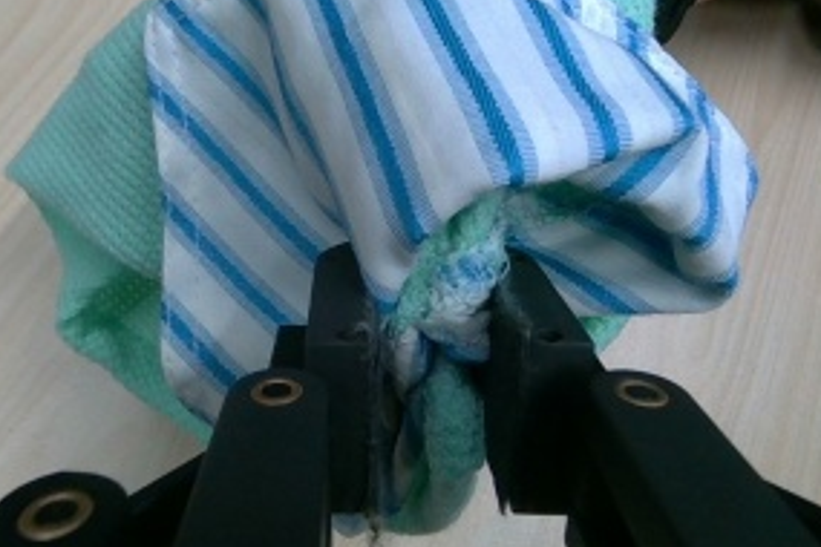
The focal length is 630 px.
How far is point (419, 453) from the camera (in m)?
0.097
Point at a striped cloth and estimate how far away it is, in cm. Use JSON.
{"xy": [404, 93], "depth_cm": 8.5}
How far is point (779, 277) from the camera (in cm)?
24.4
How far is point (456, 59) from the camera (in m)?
0.085
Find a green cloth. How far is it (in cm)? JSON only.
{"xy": [93, 168], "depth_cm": 12.8}
